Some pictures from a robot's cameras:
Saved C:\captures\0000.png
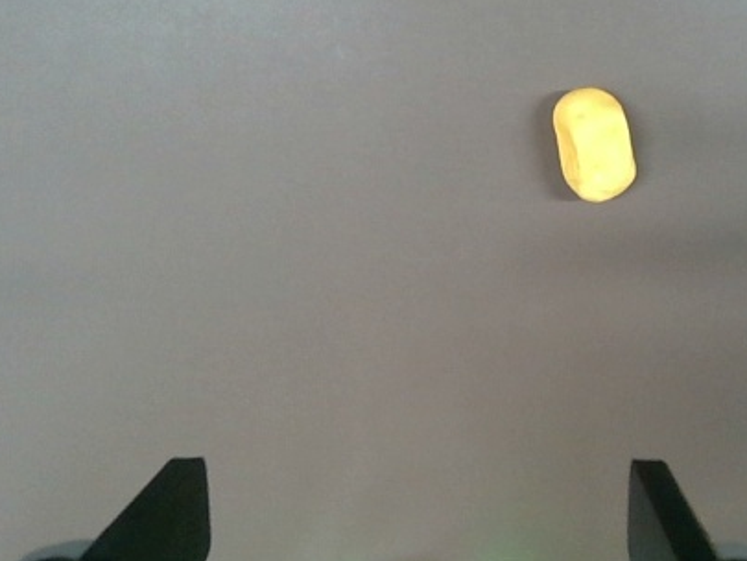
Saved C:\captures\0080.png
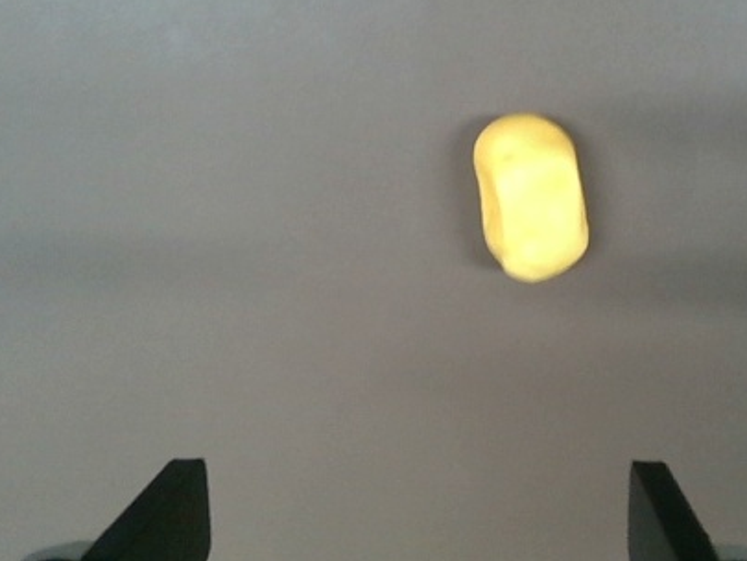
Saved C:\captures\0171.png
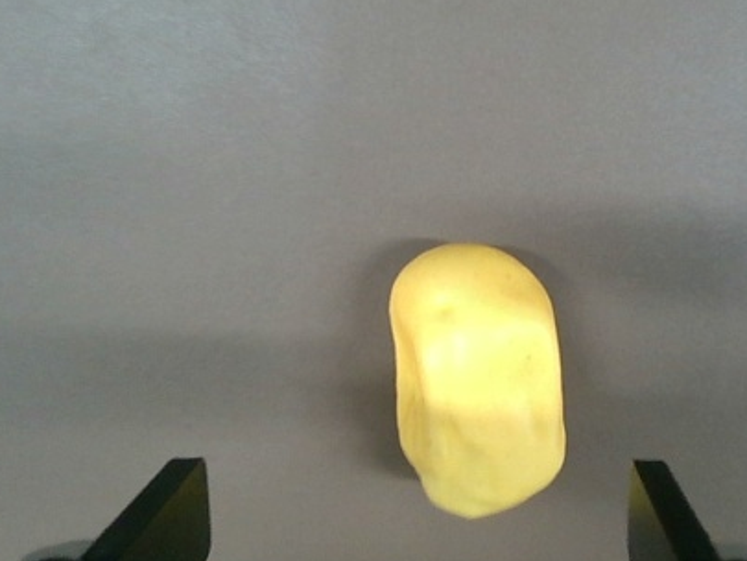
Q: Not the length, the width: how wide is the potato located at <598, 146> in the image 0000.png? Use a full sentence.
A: The width across the potato located at <598, 146> in the image 0000.png works out to 60 mm.
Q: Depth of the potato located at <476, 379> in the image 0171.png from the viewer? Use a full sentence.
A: The camera sees the potato located at <476, 379> in the image 0171.png at a depth of 210 mm.
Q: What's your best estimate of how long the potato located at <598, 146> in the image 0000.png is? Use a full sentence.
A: In real life, the potato located at <598, 146> in the image 0000.png is about 92 mm long.
